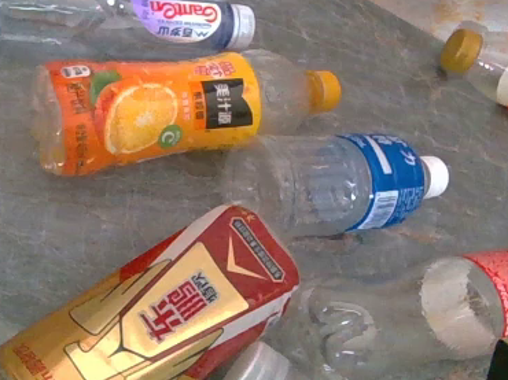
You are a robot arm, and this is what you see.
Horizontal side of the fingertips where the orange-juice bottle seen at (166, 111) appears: left
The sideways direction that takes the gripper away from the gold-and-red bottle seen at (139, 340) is right.
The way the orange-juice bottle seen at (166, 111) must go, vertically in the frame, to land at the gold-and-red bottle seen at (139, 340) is down.
